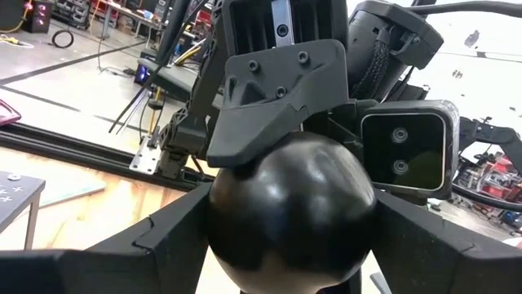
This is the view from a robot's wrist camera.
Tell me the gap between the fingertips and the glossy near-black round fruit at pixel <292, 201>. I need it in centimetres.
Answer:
3.6 centimetres
